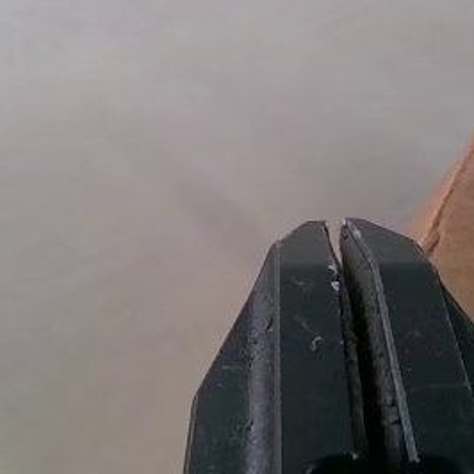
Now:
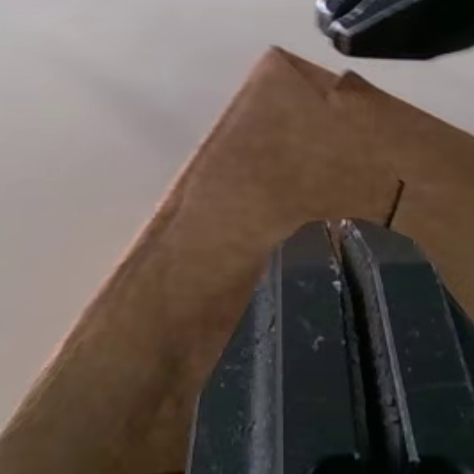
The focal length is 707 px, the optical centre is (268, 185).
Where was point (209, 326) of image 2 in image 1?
hidden
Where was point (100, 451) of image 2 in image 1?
hidden
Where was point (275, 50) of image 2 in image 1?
out of view
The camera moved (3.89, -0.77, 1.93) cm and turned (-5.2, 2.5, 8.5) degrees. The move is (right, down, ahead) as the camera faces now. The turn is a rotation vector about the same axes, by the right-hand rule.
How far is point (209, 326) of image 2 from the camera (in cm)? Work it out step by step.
In image 1: hidden, so can't triangulate
Estimated depth ≈ 9.9 cm
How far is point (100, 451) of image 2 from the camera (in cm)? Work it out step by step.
In image 1: hidden, so can't triangulate
Estimated depth ≈ 7.9 cm
